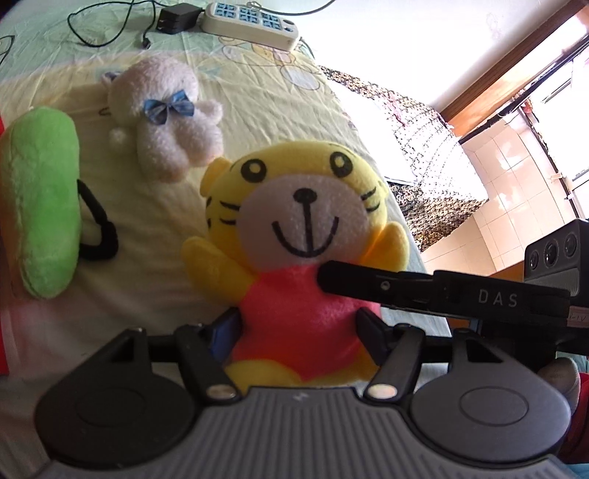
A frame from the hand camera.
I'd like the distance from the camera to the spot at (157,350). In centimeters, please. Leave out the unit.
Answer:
8.4
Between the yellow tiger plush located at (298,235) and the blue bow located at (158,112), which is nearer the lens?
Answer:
yellow tiger plush
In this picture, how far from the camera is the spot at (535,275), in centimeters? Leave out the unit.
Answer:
15.6
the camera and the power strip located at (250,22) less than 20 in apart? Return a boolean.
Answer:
true
